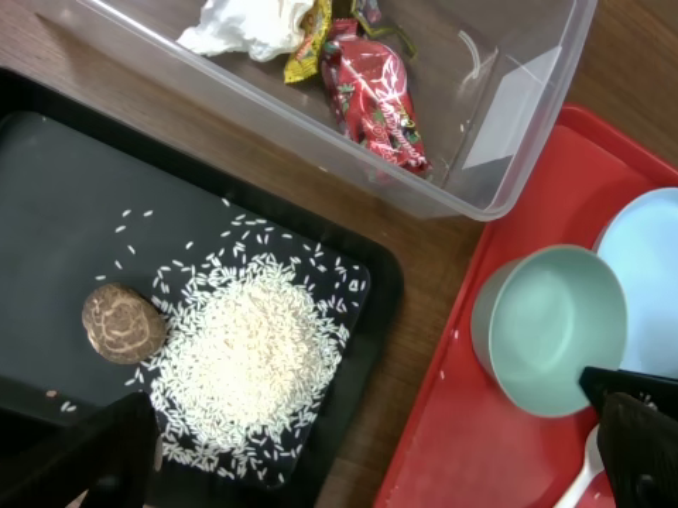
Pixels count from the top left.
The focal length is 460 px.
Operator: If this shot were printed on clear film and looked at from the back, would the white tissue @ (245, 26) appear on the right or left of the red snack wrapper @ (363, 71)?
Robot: Right
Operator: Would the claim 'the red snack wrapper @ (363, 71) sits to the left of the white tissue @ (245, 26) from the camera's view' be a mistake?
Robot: Yes
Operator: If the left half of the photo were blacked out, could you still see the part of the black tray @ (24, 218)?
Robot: No
